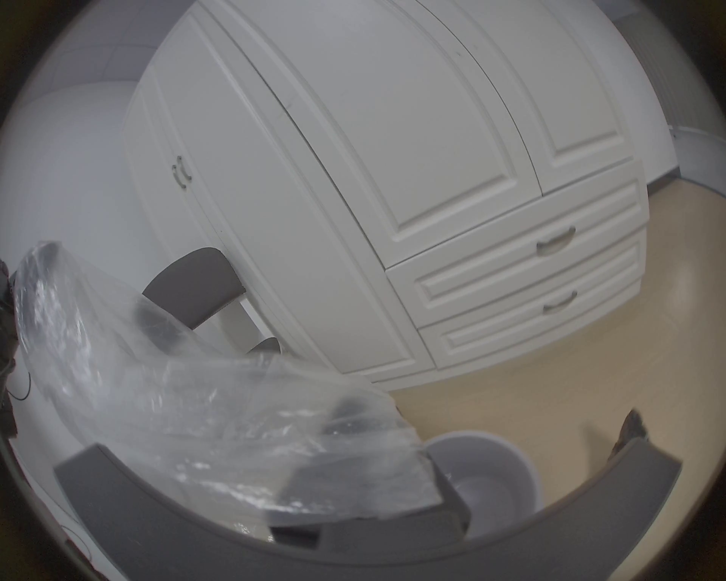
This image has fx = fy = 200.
closer: the spot at pixel (438, 158) or the spot at pixel (513, 405): the spot at pixel (438, 158)
closer: the spot at pixel (245, 204) or the spot at pixel (495, 240): the spot at pixel (495, 240)
the spot at pixel (543, 314) to the spot at pixel (245, 204) dist: 85.8cm
distance camera to the spot at pixel (406, 221): 40.1cm
the spot at pixel (543, 314) distance to camera: 41.4cm
lens-to-spot at pixel (396, 201) distance: 38.3cm
